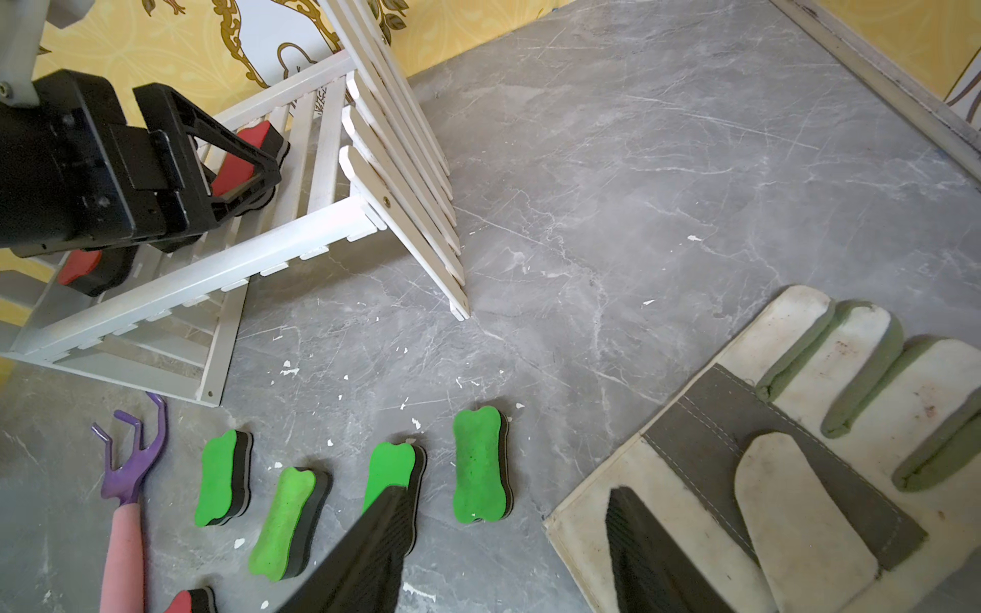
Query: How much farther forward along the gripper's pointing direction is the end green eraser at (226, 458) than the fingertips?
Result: 0.157 m.
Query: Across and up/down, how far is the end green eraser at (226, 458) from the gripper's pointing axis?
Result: Left by 0.249 m, then down by 0.163 m.
